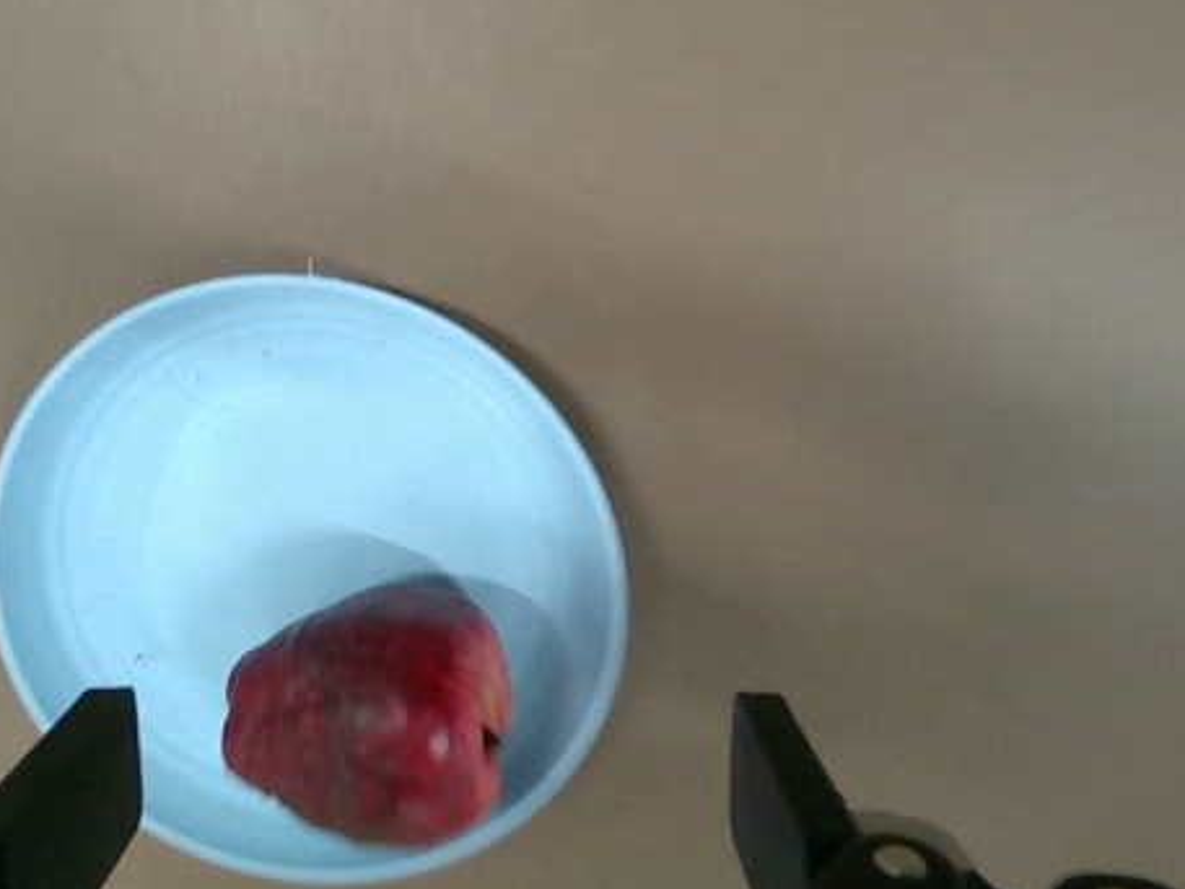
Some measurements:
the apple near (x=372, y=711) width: 79 mm
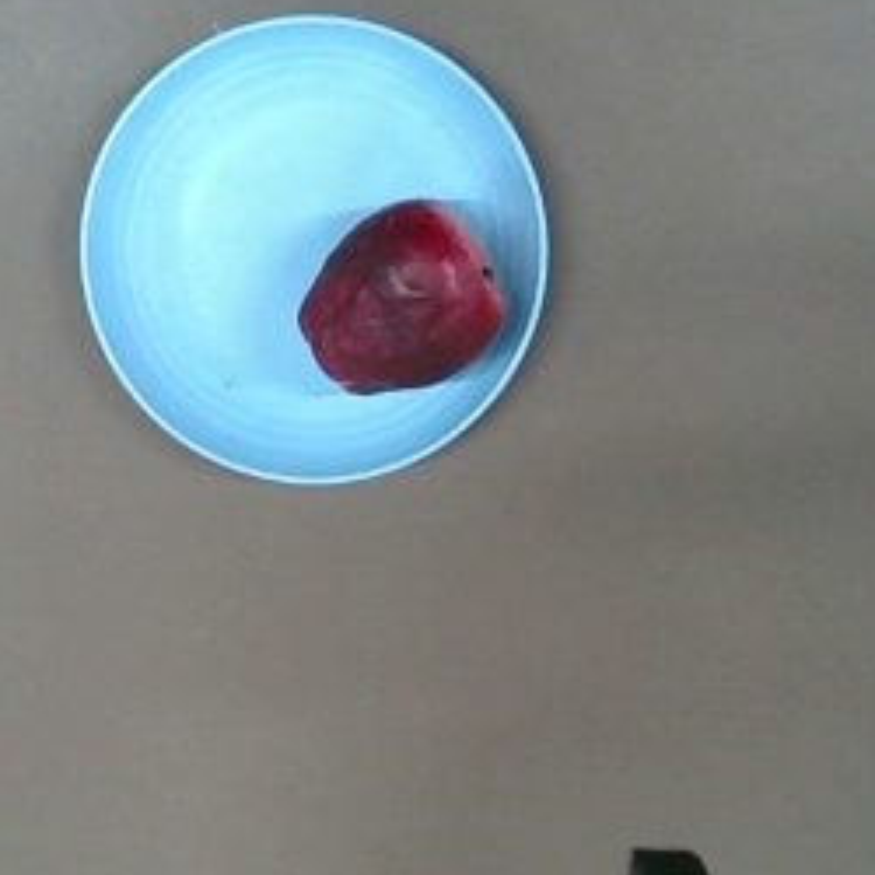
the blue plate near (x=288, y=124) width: 198 mm
